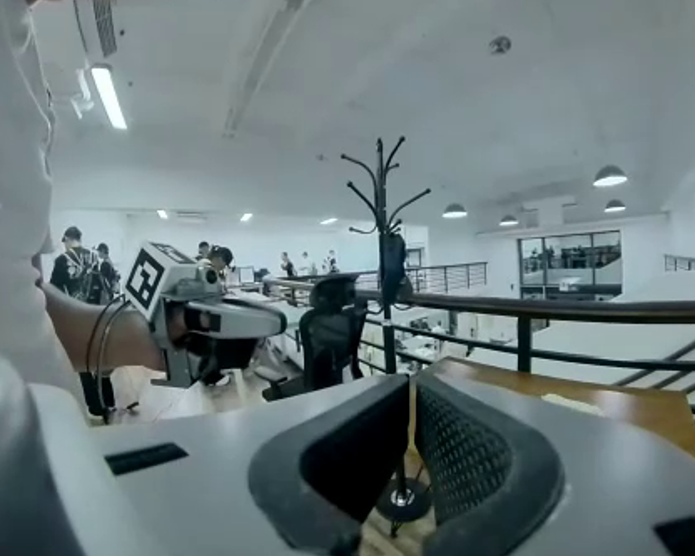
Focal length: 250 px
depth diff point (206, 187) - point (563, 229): -1.34 m
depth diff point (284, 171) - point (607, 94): 2.56 m
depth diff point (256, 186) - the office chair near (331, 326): 2.84 m
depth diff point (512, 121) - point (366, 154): -1.43 m
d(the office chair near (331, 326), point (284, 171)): 3.75 m
